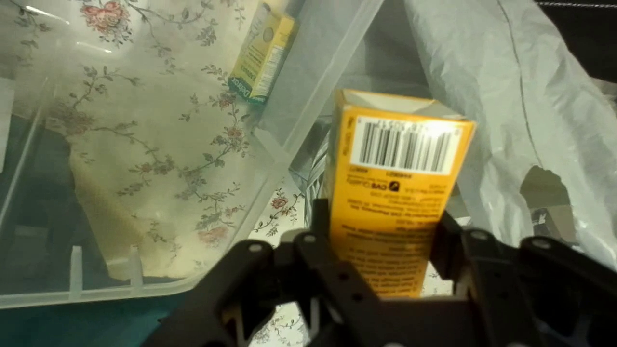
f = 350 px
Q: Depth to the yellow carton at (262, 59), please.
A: 0.400 meters.
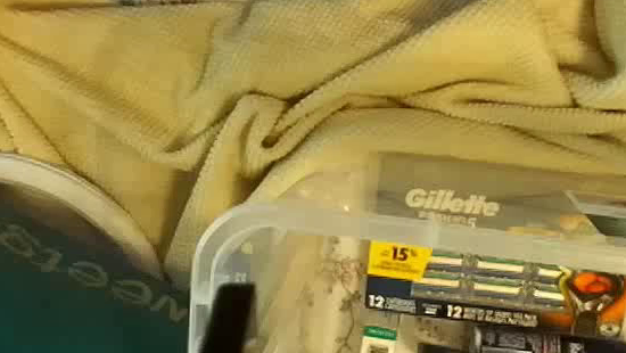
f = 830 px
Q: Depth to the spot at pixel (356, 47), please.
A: 0.584 meters.
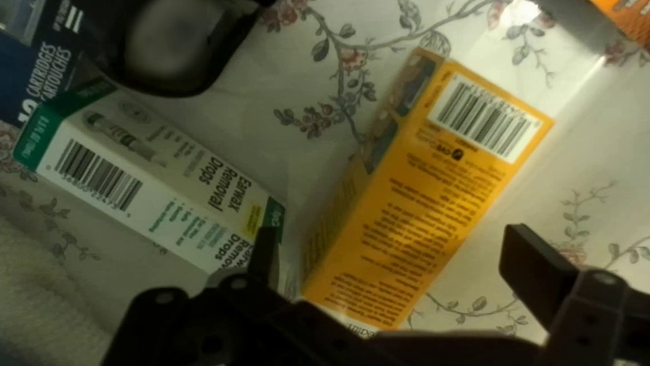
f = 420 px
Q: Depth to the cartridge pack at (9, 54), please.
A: 0.161 meters.
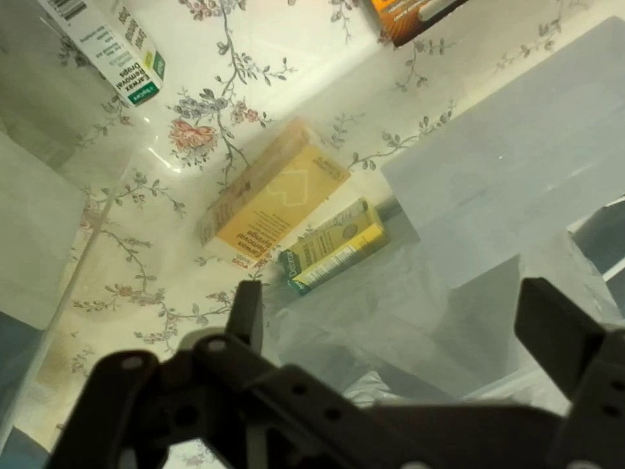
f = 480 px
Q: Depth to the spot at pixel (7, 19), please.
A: 0.305 meters.
